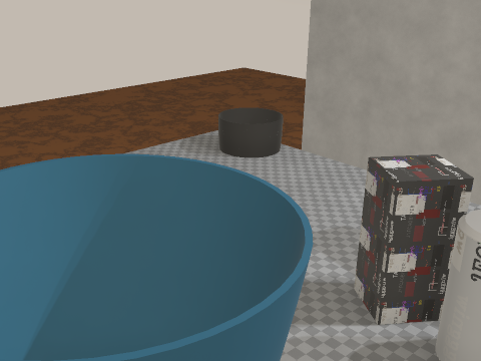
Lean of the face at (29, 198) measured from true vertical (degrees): 10
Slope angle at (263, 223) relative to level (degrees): 80
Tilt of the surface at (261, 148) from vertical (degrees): 4
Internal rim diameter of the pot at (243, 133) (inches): 4.2
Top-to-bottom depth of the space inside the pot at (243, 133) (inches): 2.0
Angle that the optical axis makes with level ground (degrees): 21
